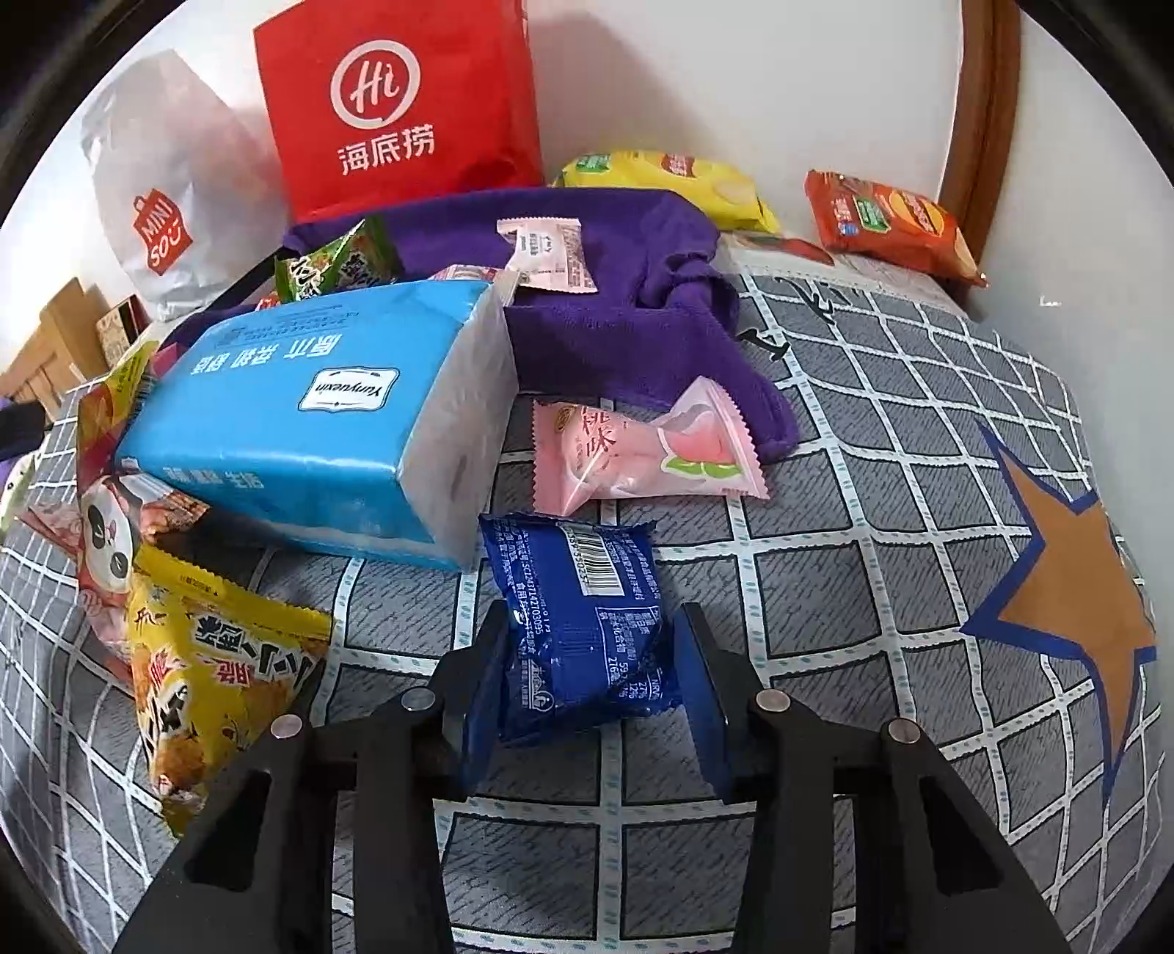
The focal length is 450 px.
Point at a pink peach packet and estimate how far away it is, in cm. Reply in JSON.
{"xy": [698, 448], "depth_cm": 13.9}
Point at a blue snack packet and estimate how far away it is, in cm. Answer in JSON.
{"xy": [588, 660], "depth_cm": 10.3}
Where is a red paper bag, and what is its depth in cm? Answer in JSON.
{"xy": [409, 137], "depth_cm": 25.0}
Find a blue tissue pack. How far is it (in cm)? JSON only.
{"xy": [344, 422], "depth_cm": 9.5}
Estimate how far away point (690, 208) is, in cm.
26.0
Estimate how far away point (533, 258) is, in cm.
22.6
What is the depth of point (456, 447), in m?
0.118
